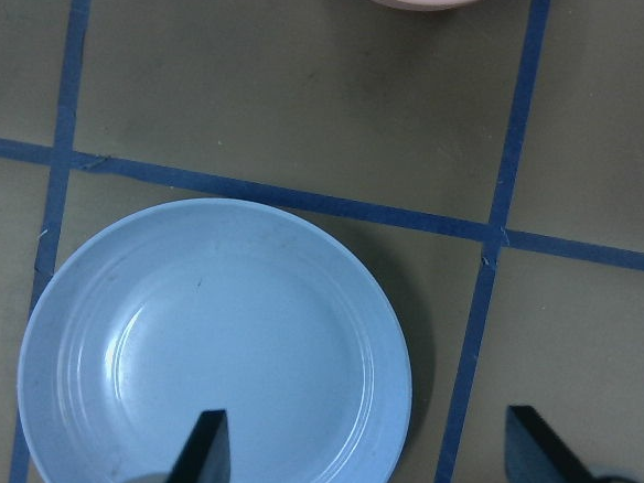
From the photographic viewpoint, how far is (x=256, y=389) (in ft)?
0.93

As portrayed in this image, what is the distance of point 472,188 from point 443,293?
60 millimetres

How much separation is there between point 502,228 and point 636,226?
7.5 centimetres

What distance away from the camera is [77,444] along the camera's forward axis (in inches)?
10.99

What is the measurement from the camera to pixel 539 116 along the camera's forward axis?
10.74 inches

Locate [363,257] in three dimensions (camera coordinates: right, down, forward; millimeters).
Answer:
(23, 9, 280)

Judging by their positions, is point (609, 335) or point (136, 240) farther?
point (609, 335)

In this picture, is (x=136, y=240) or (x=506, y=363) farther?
(x=506, y=363)

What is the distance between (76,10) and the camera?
10.45 inches

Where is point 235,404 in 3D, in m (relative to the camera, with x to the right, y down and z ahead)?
(-0.048, 0.090, 0.284)

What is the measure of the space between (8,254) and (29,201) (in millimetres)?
31

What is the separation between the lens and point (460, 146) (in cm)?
27.4

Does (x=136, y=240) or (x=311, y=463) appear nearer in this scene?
(x=136, y=240)

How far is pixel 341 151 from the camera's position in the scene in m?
0.27

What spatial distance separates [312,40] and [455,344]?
183mm

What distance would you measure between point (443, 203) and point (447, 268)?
3.6 cm

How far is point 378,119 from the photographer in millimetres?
272

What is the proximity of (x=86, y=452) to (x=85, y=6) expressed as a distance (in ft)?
0.78

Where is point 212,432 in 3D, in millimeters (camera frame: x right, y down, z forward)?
(-28, 49, 131)

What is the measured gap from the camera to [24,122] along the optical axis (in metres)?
0.27

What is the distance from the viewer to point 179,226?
0.26 m
